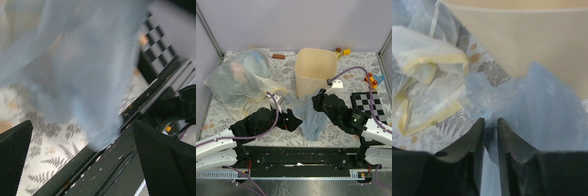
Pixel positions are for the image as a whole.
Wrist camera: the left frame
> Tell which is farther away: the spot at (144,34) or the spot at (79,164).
the spot at (144,34)
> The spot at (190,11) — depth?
133 millimeters
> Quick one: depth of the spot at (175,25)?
666 millimeters
